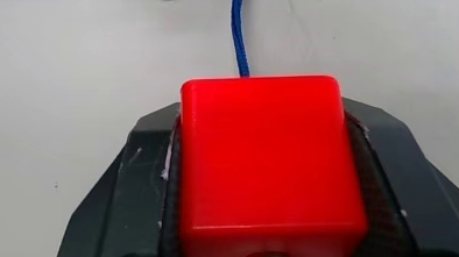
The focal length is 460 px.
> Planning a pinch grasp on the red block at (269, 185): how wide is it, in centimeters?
Approx. 2.8 centimeters
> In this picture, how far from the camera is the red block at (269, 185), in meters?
Approx. 0.071 meters
